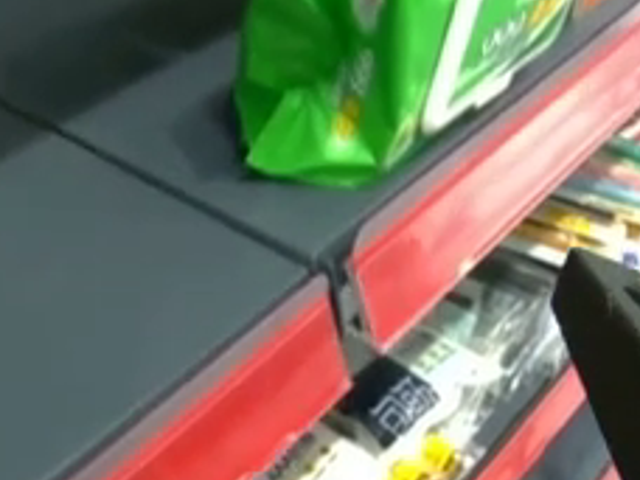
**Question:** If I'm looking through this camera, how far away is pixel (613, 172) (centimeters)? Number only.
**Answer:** 112.7

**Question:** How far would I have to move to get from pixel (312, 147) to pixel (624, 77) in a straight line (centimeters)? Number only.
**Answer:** 21.7

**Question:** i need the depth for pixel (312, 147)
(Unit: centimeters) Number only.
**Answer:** 37.2

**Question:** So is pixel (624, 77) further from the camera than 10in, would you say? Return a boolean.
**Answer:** true

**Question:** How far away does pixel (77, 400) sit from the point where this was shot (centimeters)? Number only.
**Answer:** 28.1

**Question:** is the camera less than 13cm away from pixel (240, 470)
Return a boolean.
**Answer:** false

